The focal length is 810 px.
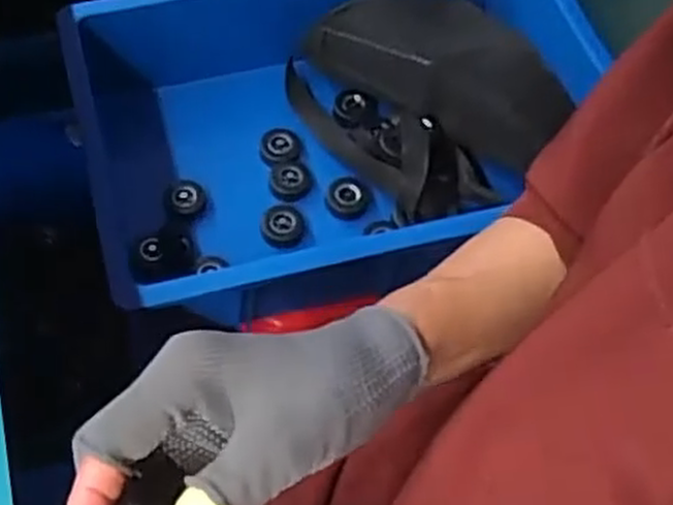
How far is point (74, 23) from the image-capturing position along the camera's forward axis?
2.228ft

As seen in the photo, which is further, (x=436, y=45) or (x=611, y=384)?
(x=436, y=45)

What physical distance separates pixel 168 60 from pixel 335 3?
16.6cm

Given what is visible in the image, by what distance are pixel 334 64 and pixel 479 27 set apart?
0.141 meters

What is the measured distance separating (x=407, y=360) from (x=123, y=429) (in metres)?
0.125

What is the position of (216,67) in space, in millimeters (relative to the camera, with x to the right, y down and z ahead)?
(-123, -183, 802)

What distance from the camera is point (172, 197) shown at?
716 millimetres

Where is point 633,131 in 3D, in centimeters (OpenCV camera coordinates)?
(11.9, -4.9, 36.2)

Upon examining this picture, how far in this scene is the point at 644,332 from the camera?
0.269 metres

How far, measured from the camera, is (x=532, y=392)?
30.3 centimetres

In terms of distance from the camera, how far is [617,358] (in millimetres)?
276

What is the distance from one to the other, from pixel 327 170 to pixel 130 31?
0.221 meters

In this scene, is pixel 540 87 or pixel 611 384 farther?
pixel 540 87

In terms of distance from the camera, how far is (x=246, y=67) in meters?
0.817

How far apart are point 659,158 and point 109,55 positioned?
1.815 ft

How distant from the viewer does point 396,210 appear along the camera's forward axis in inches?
28.86

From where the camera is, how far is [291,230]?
2.332ft

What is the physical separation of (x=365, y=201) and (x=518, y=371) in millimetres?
432

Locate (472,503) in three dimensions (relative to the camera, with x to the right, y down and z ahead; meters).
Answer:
(0.050, 0.097, 0.319)

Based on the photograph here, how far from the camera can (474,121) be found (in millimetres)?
727
